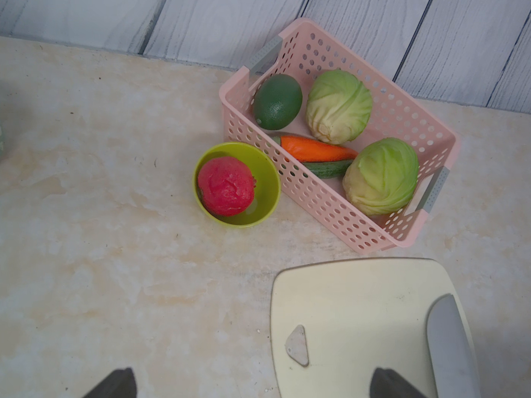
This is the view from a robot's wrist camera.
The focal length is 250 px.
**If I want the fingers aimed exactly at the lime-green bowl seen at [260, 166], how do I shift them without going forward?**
right 2.2 centimeters, up 0.7 centimeters

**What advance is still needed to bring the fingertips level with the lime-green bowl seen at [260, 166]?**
about 27.4 centimeters

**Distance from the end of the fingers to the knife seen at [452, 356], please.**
about 39.6 centimeters

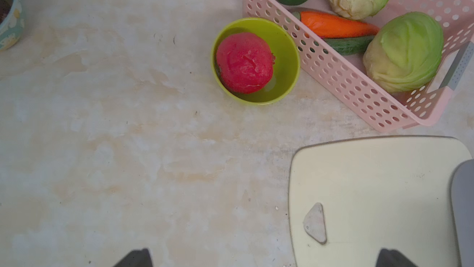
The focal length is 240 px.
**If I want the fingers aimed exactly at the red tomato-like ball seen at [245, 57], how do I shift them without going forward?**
left 1.2 centimeters, up 2.1 centimeters

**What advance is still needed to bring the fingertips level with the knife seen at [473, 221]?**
about 17.6 centimeters

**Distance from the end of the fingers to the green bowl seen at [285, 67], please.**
about 25.4 centimeters

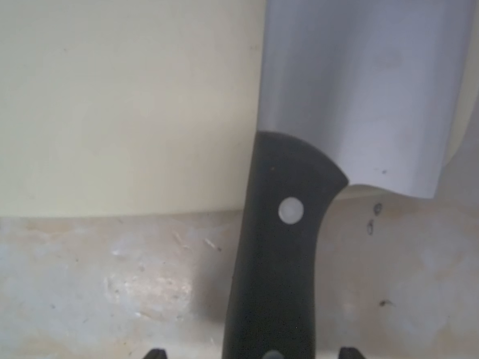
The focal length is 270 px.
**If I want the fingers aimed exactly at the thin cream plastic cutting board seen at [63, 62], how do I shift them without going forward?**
left 6.6 centimeters, up 8.3 centimeters

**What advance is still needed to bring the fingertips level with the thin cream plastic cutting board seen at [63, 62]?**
about 4.0 centimeters

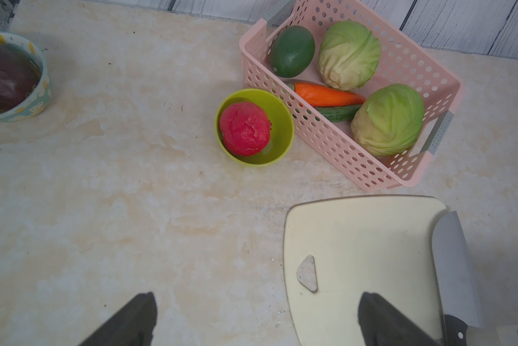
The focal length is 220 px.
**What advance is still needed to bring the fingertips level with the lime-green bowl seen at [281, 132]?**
about 25.2 centimeters

